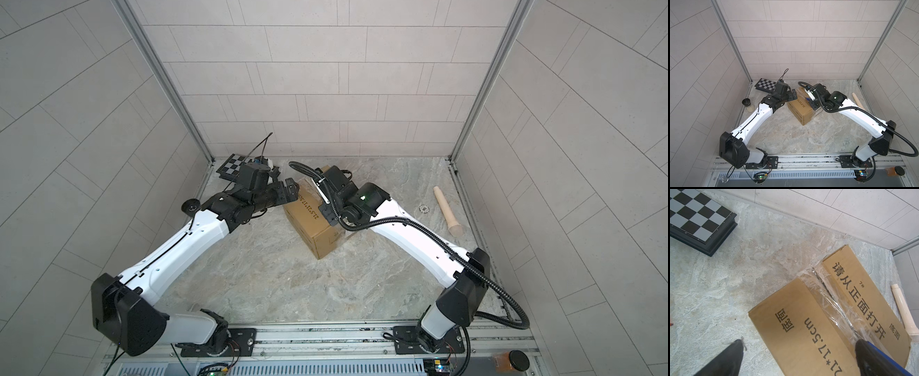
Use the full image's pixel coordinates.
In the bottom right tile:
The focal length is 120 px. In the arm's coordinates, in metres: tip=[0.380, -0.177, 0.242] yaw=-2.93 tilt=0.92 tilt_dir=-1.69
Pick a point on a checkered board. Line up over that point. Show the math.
Checkered board: at (678, 208)
Spot straight below the gripper: (781, 340)
Gap right in the picture: about -0.222 m
Gap up in the picture: about 0.260 m
Picture right, in the arm's axes = (cos(yaw), sin(yaw)) = (cos(-2.93), sin(-2.93)) = (-0.978, -0.210)
Picture up, in the arm's axes = (-sin(yaw), cos(yaw)) = (0.210, -0.978)
Move = gap right * picture right + gap up * picture up = -0.222 * (-0.978, -0.210) + 0.260 * (0.210, -0.978) = (0.272, -0.208) m
New position = tip + move = (0.380, -0.177) + (0.272, -0.208) = (0.652, -0.385) m
Length of the move = sqrt(0.272^2 + (-0.208)^2) = 0.342 m
Lined up to begin with (within 0.02 m)? 0.342 >= 0.02, so no
